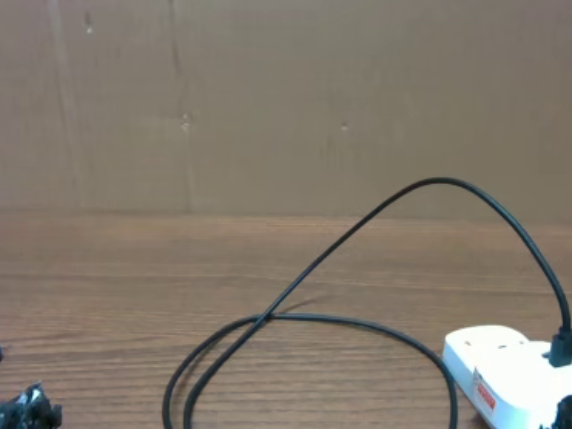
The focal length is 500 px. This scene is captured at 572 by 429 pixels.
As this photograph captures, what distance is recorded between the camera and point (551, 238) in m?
0.56

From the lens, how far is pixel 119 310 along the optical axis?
1.476 ft

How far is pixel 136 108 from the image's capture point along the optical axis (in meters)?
0.61

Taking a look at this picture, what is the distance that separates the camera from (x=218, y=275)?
0.50 meters

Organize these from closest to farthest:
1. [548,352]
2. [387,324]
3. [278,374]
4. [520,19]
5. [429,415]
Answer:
[548,352] < [429,415] < [278,374] < [387,324] < [520,19]

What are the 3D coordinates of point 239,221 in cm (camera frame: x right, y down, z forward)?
(-5.6, 0.9, 62.2)

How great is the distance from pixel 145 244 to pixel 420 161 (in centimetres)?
33.3

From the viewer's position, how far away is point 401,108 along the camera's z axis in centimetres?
57.4

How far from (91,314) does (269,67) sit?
0.32m

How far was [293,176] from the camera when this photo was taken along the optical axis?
2.027 ft

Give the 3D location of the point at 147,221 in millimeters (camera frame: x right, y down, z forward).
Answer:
(-170, 9, 628)

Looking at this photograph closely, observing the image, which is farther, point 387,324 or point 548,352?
point 387,324

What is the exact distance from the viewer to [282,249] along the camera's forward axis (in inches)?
21.77

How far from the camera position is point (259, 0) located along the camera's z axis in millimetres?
549

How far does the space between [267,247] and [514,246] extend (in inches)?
10.82

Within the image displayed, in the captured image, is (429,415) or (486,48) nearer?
(429,415)

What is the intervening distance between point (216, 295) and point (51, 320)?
0.14m

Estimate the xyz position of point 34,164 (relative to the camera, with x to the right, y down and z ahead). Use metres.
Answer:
(-0.316, -0.063, 0.648)

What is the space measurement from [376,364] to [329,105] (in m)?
0.32

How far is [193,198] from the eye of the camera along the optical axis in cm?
64.2

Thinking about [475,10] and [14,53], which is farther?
[14,53]

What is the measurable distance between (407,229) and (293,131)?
17.8 cm

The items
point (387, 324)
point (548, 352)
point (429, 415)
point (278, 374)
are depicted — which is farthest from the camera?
point (387, 324)
